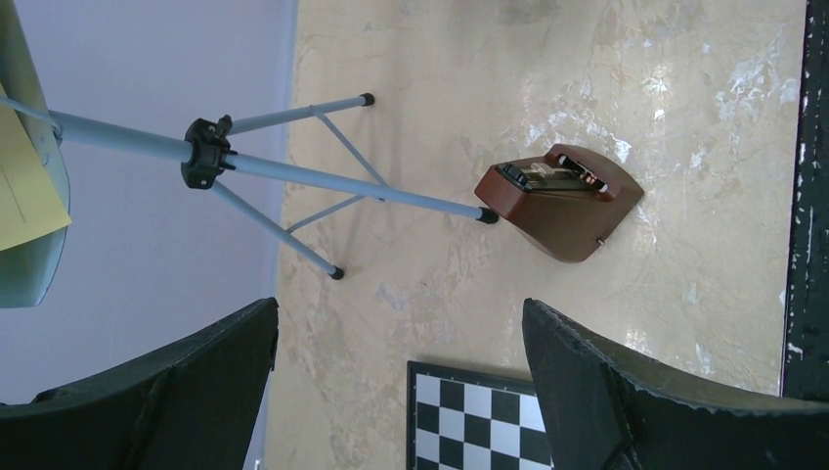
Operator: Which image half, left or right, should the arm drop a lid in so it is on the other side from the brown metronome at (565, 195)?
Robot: Left
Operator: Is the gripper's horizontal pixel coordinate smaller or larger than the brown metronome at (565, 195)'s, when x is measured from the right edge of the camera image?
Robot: Larger
